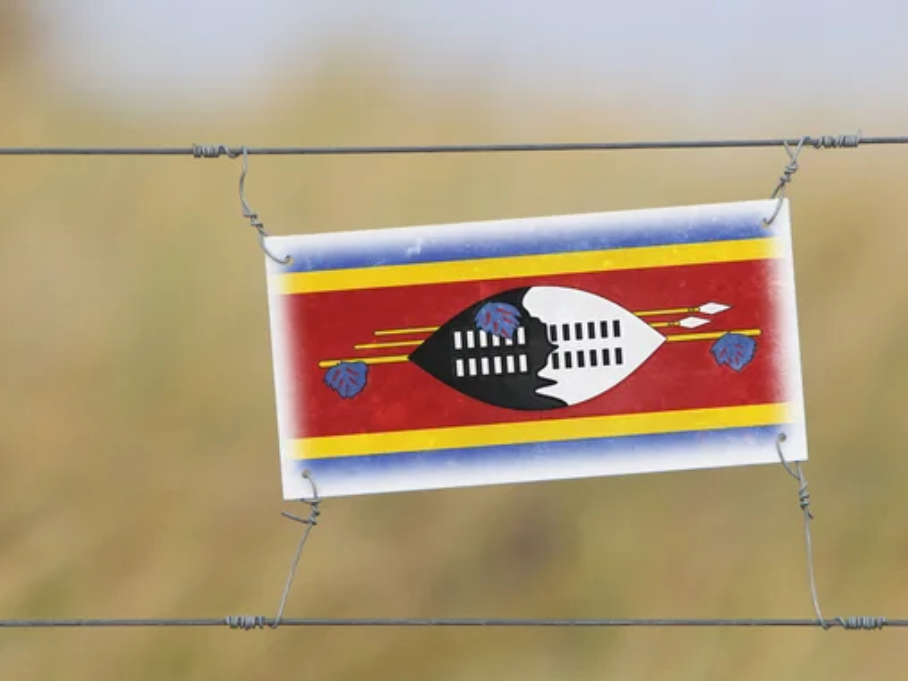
> What's the camera depth reading for point (599, 260), in centimetres? Return JSON.
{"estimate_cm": 65.4}
> Straight-line distance, the flag graphic on sign @ (538, 346) to point (665, 251), in centimetres? Return JSON.
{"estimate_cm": 6.1}
> Let me check the distance from point (504, 466) to point (296, 475). In centimetres, please. Return JSON.
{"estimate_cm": 8.0}
> What's the distance from my viewpoint to the flag graphic on sign @ (538, 346), in centimetres? Return JSON.
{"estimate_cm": 65.5}
